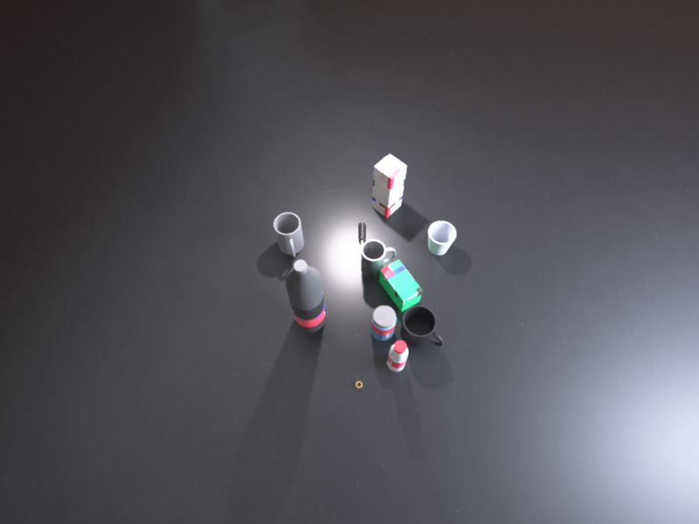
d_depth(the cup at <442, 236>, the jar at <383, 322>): 0.22 m
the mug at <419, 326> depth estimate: 1.36 m
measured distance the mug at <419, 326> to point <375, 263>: 0.22 m
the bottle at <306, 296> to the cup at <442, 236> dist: 0.53 m
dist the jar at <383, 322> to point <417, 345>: 0.13 m
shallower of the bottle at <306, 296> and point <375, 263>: the bottle at <306, 296>
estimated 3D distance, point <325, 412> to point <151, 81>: 1.42 m
